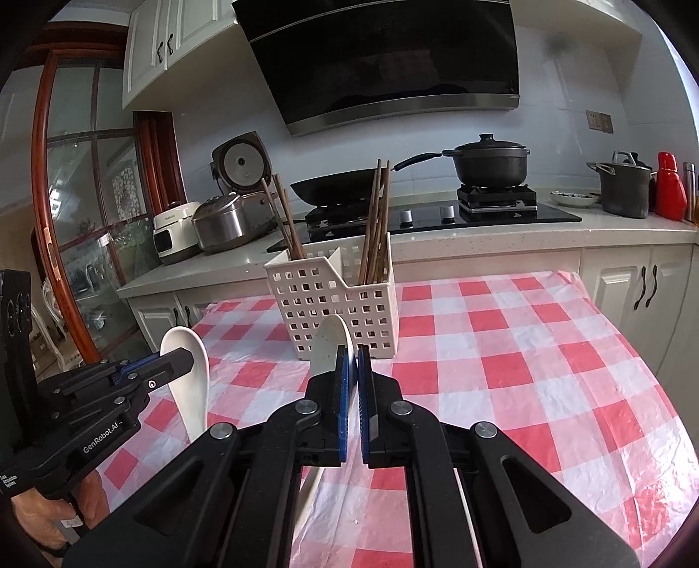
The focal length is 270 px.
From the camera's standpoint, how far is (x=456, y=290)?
0.483 meters

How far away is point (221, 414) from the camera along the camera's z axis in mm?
291

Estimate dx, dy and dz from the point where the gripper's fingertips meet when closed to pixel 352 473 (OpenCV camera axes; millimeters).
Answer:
(0, 127, 71)

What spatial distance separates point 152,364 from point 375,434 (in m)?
0.150

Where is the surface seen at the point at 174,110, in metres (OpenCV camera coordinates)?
(-0.990, -1.003, 1.023)

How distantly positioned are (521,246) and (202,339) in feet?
2.210

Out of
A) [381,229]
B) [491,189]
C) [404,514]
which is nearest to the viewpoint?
[404,514]

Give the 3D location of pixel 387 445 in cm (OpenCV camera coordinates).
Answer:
(1.0, 4.5, 6.8)

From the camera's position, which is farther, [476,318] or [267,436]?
[476,318]

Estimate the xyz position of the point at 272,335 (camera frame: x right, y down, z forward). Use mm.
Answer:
(-141, 82, 464)

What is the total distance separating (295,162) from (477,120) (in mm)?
787

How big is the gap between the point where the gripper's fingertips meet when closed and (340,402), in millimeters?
48

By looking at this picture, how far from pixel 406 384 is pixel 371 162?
3.093 ft

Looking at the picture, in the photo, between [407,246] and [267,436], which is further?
[407,246]

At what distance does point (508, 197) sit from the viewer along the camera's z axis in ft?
2.020

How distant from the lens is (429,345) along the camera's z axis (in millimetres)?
353

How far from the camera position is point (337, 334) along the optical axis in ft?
0.442

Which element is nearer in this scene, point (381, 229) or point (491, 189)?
point (381, 229)

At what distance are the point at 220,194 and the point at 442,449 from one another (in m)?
1.424

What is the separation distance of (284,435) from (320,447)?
11 millimetres

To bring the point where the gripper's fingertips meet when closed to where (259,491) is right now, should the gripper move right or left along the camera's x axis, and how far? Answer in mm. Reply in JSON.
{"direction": "left", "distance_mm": 22}

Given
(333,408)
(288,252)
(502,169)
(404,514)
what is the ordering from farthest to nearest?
(502,169)
(288,252)
(404,514)
(333,408)

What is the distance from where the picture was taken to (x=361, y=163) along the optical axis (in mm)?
1013

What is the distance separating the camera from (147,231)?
4.123ft

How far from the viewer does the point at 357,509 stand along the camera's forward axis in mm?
165

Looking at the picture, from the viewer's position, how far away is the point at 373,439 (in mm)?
70

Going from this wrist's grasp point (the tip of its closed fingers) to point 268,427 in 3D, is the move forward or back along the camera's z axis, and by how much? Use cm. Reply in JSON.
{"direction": "back", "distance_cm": 6.1}
